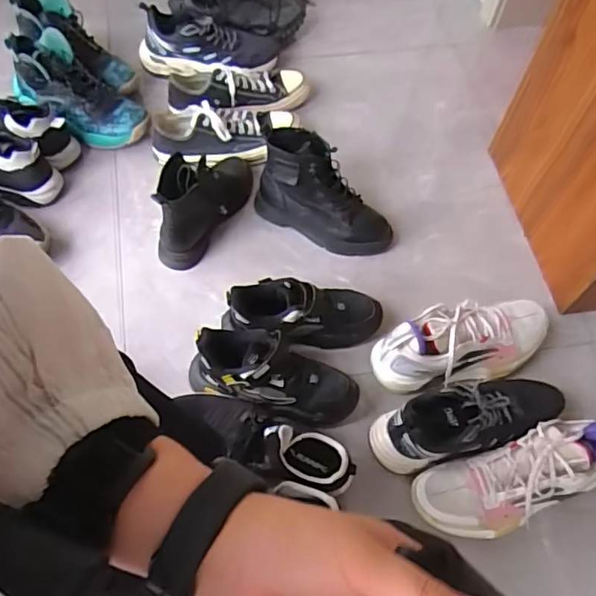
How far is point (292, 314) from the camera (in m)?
0.844
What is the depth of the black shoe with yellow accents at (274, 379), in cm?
84.8
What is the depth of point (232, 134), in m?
1.038
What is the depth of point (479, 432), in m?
0.765
